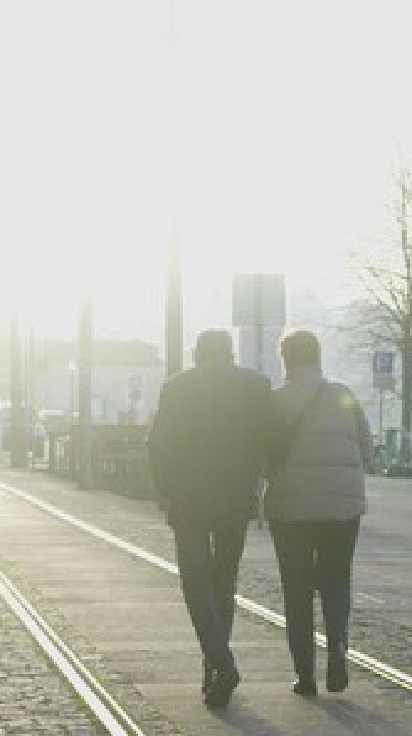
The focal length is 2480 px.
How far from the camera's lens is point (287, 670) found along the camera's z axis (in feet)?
41.8

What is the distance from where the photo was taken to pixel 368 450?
1165cm

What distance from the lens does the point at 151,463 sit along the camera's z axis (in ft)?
36.8

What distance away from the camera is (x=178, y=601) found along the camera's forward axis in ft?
55.8

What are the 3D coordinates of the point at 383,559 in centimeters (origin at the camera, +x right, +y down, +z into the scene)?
(163, 175, 2279)

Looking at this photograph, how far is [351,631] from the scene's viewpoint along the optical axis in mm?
14779

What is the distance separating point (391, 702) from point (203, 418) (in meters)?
1.55

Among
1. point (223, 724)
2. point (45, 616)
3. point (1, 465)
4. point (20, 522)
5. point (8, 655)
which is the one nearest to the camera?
point (223, 724)

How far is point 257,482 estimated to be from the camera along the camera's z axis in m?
11.4

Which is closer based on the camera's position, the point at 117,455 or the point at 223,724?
the point at 223,724

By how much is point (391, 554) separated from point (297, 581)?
40.7 feet

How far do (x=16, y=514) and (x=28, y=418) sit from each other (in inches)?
1520

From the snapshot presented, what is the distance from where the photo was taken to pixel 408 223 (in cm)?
6827

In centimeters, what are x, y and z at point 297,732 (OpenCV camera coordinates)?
(37, 149, 1020)

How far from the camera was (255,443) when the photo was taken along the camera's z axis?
1117cm

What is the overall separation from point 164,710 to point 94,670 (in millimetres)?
1520

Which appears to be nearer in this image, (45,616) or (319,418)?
(319,418)

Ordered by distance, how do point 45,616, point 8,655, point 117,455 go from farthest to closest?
1. point 117,455
2. point 45,616
3. point 8,655

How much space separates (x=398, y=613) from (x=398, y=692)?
4.70 metres

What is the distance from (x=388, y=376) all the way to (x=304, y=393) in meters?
52.8

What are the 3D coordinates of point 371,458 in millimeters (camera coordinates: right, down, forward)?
(770, 419, 11563)

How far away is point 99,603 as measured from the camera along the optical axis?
16.7 m

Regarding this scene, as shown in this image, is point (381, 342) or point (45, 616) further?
point (381, 342)
